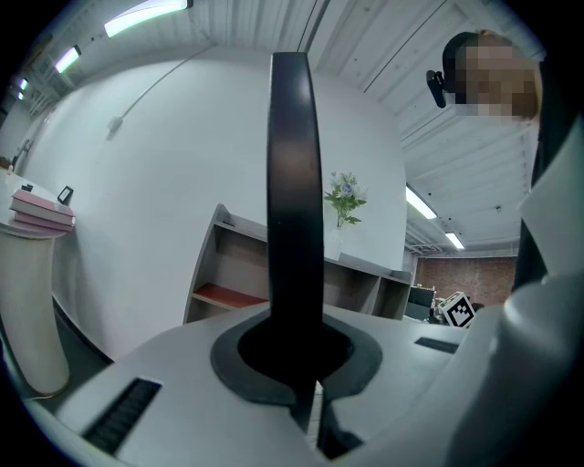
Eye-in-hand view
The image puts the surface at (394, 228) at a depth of 71.7 cm.
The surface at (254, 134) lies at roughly 55.6 cm from the camera.
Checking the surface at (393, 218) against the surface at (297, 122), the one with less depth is the surface at (297, 122).
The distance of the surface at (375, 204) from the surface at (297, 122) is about 78.2 cm.
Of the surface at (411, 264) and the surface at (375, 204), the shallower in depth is the surface at (375, 204).
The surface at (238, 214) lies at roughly 50.4 cm from the camera.
